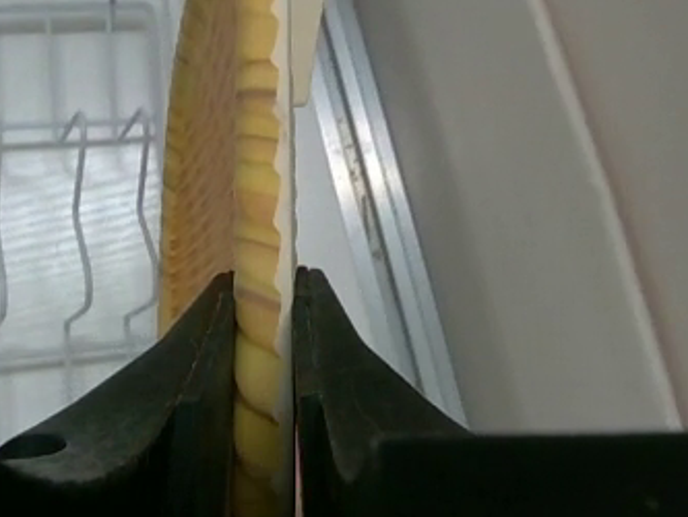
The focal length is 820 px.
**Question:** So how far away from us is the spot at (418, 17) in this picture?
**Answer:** 0.409 metres

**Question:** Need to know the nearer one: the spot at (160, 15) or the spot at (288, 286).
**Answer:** the spot at (288, 286)

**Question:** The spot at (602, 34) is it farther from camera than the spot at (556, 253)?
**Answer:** no

